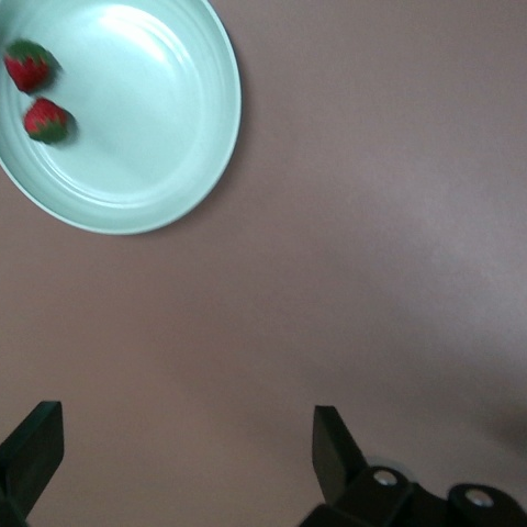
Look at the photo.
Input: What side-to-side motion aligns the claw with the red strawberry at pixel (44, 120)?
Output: 116 mm left
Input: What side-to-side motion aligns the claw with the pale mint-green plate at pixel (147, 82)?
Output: 42 mm left
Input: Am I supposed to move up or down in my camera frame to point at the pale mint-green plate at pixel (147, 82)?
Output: up
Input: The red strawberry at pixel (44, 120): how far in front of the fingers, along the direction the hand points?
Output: 162 mm
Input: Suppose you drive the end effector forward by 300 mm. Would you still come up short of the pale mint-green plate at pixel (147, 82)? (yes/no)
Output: no
